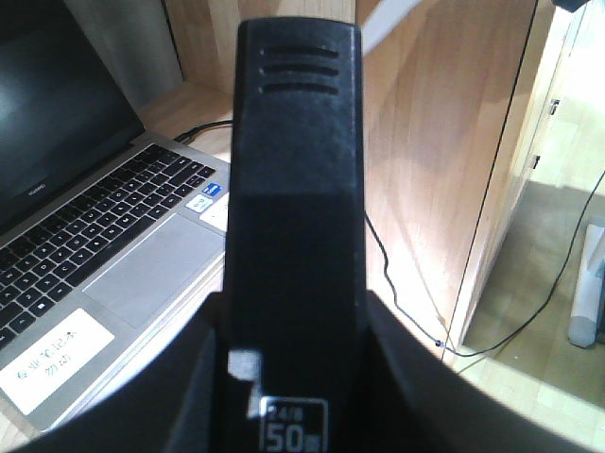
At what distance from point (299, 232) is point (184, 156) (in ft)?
1.65

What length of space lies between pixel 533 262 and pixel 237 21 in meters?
1.12

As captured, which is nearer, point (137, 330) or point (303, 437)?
point (303, 437)

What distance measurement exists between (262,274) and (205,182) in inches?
17.86

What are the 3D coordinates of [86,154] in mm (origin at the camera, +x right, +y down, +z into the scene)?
(-246, -63, 563)

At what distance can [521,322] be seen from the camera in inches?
47.61

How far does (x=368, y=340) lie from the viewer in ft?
0.29

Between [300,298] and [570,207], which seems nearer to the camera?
[300,298]

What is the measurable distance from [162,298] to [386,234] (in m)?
0.55

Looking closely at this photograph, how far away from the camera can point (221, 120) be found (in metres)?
0.65

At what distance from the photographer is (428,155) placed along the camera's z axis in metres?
0.72

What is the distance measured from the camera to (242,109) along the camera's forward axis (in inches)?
4.05

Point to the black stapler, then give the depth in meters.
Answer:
(296, 189), 0.097 meters

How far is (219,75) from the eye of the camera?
0.70m

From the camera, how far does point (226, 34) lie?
2.111 feet

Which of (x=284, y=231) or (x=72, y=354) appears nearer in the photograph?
(x=284, y=231)

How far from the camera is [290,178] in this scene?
9.8cm

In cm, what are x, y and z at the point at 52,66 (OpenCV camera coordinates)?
(-27.1, -15.9, 53.3)
